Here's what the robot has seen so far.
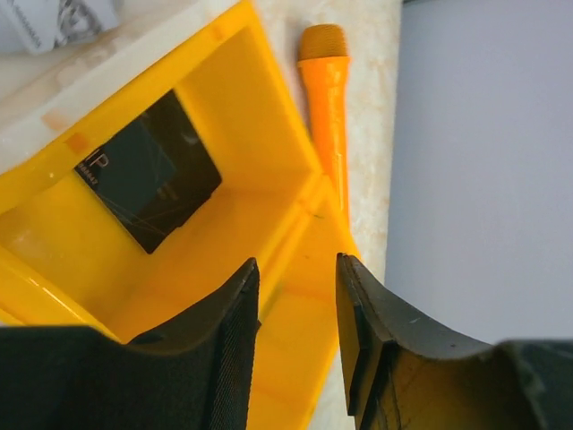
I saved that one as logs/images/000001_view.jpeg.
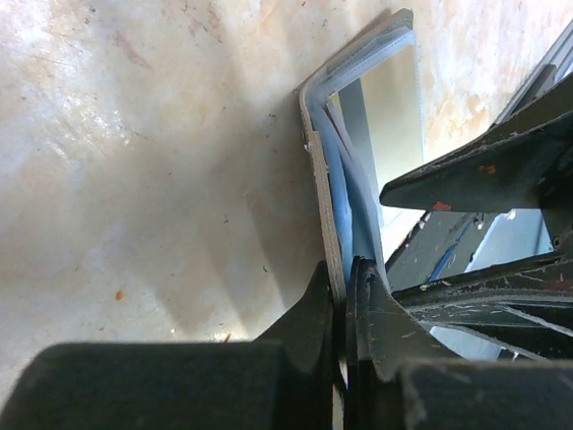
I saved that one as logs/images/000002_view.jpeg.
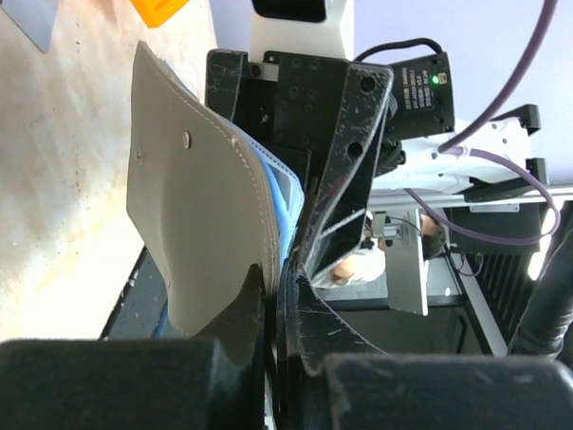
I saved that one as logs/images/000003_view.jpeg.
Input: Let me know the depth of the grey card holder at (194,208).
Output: Around 15.8 cm
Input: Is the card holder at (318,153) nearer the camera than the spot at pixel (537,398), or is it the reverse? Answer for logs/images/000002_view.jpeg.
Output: The spot at pixel (537,398)
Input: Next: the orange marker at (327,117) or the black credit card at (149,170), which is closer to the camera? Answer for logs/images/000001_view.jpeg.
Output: The black credit card
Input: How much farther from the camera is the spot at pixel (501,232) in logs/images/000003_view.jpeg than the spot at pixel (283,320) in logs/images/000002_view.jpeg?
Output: 92.7 cm
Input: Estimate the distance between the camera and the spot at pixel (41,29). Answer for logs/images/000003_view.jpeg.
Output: Around 22.7 cm
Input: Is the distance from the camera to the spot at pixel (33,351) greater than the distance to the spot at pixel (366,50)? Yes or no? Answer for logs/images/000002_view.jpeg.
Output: No
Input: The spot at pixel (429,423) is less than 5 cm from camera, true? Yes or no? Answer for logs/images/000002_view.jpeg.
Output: Yes
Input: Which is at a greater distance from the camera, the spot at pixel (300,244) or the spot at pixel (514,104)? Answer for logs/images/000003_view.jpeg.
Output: The spot at pixel (514,104)
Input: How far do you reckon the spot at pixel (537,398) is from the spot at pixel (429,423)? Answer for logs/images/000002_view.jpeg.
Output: Around 0.8 cm
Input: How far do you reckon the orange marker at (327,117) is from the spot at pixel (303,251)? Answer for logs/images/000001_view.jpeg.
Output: Around 13.0 cm
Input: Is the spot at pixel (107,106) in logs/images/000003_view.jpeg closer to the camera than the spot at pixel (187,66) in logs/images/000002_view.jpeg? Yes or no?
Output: No
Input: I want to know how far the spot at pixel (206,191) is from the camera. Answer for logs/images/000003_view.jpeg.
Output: Around 15.0 cm
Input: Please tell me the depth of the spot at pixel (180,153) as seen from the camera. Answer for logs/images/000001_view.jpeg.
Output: Around 26.2 cm
